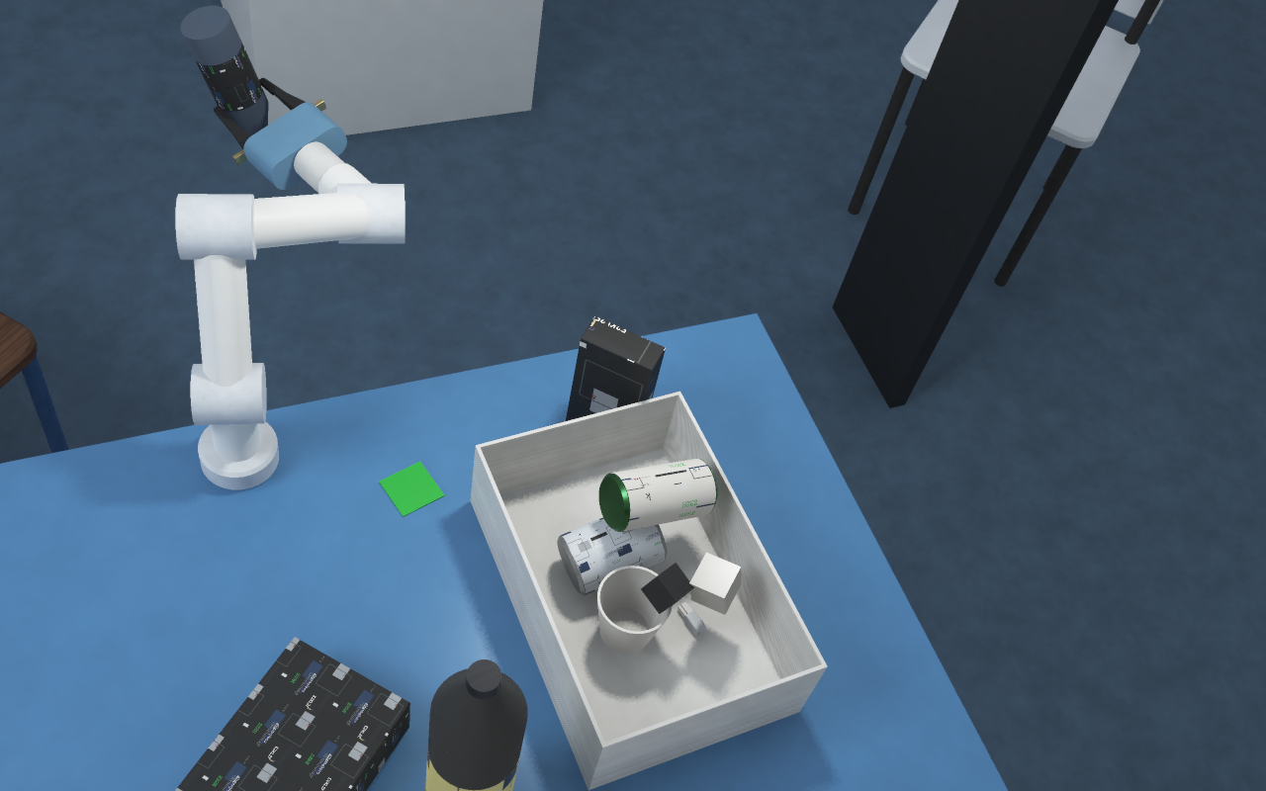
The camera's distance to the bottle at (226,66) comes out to 1.59 m.
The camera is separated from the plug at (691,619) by 1.52 m.
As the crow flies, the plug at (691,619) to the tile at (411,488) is 0.37 m.
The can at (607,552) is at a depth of 1.49 m.
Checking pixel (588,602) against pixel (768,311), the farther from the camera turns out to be pixel (768,311).
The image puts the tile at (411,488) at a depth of 1.59 m.
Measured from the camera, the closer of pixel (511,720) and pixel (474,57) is pixel (511,720).
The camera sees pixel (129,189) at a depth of 2.84 m.
